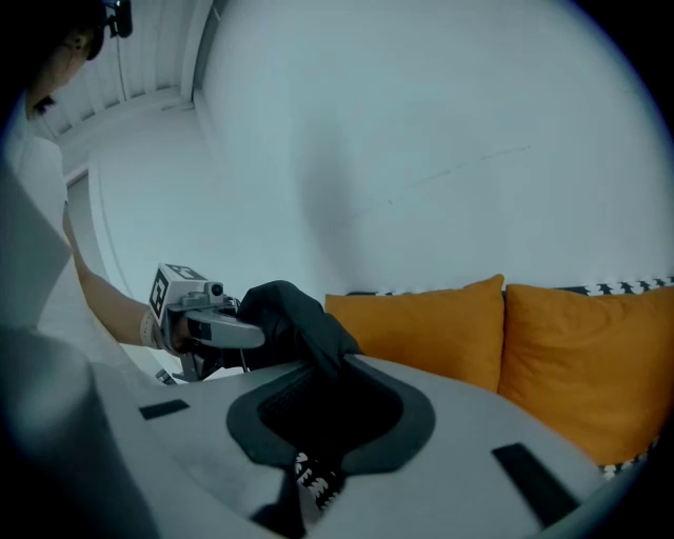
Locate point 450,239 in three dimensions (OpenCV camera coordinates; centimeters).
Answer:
(26.7, -7.2, 32.7)

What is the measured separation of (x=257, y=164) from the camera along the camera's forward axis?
2.197 ft

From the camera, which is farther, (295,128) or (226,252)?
(226,252)

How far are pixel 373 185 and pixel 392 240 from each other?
16.1cm

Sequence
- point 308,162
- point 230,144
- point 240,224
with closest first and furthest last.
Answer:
point 308,162 → point 230,144 → point 240,224

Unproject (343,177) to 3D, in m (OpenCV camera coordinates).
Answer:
(0.019, -0.278, 0.438)

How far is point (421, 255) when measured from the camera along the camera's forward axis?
39.6 cm

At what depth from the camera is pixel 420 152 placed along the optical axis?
0.278 m

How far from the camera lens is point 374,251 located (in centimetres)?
49.6

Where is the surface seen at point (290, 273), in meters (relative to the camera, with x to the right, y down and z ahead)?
(-0.292, 0.021, 0.954)

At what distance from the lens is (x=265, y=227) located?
2.915 feet

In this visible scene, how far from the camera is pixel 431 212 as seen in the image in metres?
0.330

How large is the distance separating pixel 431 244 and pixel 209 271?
125.2cm

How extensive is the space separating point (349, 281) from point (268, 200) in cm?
58.8

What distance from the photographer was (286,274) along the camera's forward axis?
98.6 cm

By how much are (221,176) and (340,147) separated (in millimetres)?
1172

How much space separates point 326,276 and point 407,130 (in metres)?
0.609

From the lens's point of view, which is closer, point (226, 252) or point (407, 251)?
point (407, 251)

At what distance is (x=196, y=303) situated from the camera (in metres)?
0.158

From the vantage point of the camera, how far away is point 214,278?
0.937m

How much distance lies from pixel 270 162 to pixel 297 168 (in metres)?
0.203

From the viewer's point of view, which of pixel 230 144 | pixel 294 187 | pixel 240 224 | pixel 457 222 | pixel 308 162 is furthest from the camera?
pixel 240 224

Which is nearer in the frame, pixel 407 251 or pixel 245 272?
pixel 407 251
